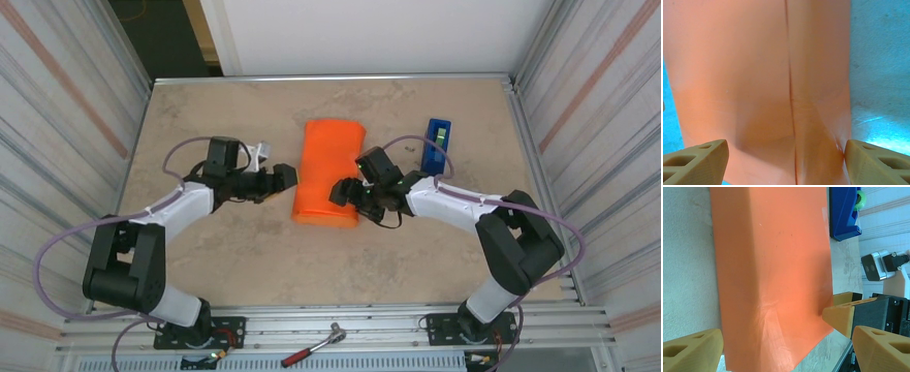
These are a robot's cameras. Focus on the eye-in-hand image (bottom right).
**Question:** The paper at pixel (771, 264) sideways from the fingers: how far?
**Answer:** Left 0.5 inches

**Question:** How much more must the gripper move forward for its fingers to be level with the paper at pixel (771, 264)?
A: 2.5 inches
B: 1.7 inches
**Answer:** A: 2.5 inches

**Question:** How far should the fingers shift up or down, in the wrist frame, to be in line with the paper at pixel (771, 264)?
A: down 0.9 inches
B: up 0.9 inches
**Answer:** B: up 0.9 inches

